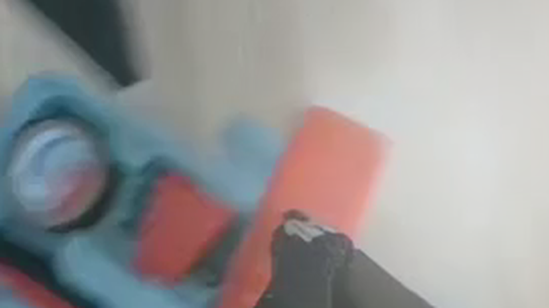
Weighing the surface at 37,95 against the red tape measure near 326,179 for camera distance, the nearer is the red tape measure near 326,179.
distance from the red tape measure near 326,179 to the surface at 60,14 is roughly 3.1 in
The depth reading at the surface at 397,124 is 9.2 in.
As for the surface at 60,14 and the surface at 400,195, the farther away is the surface at 400,195.
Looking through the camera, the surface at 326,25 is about 9.8 in away.
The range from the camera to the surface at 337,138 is 5.0 in.
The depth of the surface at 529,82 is 9.0 in.
